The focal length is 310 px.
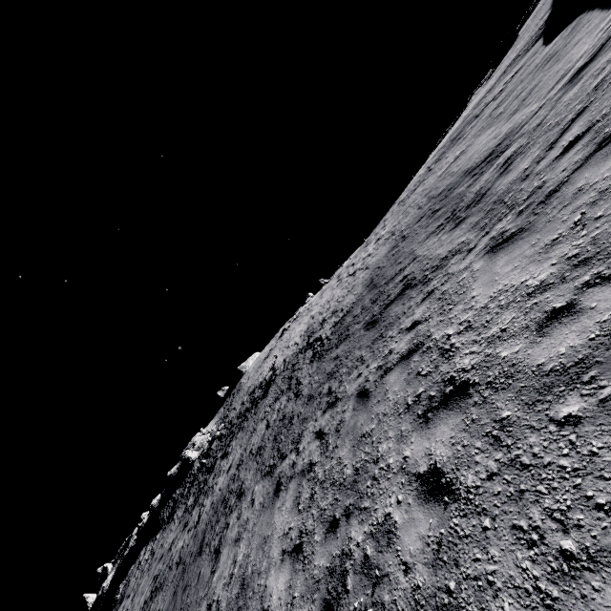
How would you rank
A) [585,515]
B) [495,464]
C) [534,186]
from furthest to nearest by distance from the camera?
1. [534,186]
2. [495,464]
3. [585,515]

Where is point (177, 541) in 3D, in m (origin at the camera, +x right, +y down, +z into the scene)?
(-8.31, 15.30, 19.78)

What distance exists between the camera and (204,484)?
25.1 metres

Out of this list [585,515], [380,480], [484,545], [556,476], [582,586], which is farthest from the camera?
[380,480]

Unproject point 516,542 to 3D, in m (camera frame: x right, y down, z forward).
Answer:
(1.38, 1.55, 2.00)

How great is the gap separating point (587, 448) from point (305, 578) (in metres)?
4.36

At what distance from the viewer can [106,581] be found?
147 feet

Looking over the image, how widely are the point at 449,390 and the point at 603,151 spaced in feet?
12.3

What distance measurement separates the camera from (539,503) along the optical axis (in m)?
2.00

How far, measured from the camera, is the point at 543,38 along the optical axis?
51.9 feet

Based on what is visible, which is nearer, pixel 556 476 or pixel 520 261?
pixel 556 476

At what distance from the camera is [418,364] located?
509 centimetres

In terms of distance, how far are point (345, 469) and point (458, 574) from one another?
10.9 ft

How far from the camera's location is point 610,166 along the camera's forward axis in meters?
3.62

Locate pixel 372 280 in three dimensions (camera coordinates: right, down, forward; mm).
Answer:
(3310, -1244, 15023)

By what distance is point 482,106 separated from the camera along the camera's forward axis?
1950 cm

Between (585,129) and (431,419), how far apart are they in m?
5.31

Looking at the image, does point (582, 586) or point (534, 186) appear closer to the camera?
point (582, 586)

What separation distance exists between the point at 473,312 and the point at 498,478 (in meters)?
2.63

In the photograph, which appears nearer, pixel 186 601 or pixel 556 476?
pixel 556 476

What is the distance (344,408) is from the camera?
25.4 feet

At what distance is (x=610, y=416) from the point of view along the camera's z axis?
1.91 metres

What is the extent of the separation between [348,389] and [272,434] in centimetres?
706
